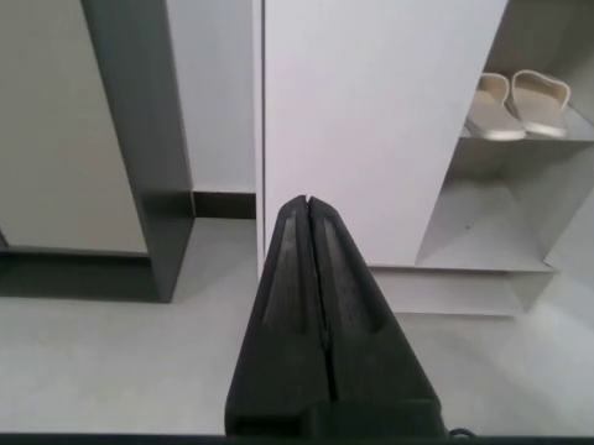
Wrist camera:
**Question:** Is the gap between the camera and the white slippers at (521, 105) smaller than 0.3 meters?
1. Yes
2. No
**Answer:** 2

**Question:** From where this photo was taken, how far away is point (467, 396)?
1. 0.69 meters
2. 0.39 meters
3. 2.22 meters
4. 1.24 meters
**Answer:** 1

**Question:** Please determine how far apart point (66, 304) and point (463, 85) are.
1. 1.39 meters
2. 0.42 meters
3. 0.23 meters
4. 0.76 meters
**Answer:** 4

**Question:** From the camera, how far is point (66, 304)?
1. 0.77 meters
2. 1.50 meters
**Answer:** 1

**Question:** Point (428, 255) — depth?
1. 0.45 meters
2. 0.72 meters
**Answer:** 2

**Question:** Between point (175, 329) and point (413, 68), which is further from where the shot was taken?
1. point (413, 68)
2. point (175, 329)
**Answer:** 2

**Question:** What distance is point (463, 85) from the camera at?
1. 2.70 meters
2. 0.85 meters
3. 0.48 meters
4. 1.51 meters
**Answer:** 3

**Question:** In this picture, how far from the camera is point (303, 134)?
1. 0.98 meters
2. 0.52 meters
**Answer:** 2

